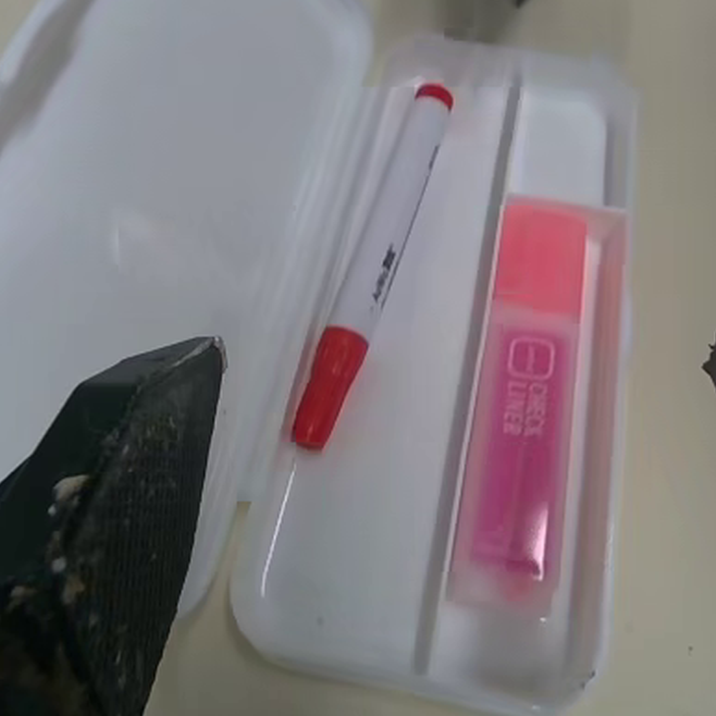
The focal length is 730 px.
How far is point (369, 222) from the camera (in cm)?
22.5
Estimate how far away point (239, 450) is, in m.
0.191
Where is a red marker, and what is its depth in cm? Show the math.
Position in the image: (363, 295)
Edges: (354, 259), (395, 275)
Apparent size = √((395 - 354)² + (275 - 259)²) = 44 px
Physical size ≈ 1.3 cm
Distance from the camera = focal length · physical size / apparent size = 730 · 1.3 / 44 = 21.6 cm
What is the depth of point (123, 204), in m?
0.171
